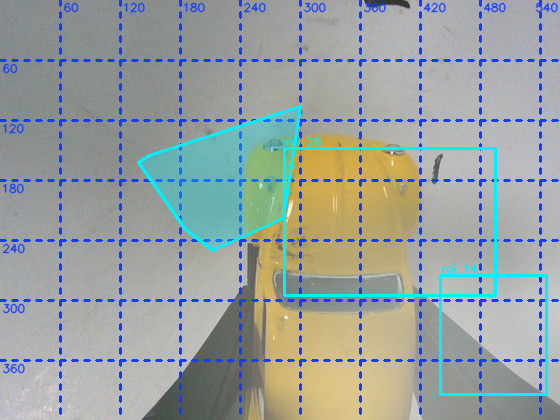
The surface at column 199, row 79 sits 0.107 m from the camera.
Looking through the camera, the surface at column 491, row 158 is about 0.121 m away.
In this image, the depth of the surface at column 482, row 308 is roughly 0.123 m.
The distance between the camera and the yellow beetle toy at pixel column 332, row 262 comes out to 0.079 m.
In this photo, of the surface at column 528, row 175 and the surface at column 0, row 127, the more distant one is the surface at column 528, row 175.
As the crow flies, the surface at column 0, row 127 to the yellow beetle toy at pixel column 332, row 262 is 0.103 m.
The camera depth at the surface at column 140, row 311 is 0.107 m.
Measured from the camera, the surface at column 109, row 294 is 0.105 m away.
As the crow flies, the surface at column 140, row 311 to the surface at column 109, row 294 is 0.010 m.
